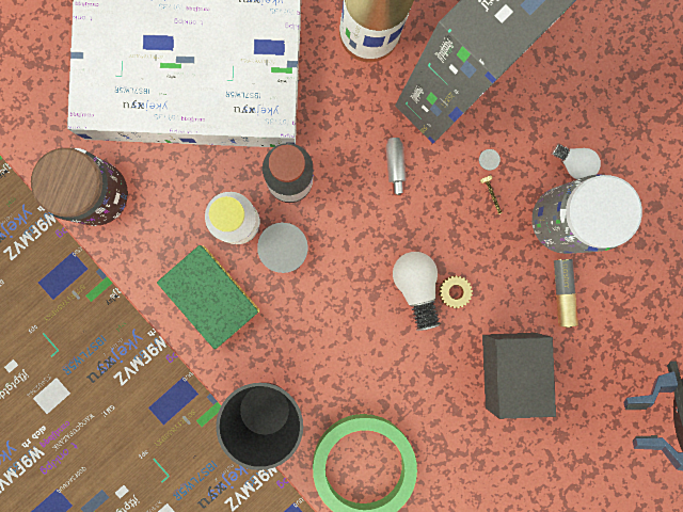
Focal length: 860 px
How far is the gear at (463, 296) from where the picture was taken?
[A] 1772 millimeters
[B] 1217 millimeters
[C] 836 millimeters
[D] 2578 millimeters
C
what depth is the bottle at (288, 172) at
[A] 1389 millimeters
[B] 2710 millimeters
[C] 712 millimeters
C
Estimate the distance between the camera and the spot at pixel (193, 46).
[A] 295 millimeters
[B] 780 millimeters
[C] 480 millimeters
B
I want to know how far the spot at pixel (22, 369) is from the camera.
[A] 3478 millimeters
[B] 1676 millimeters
B
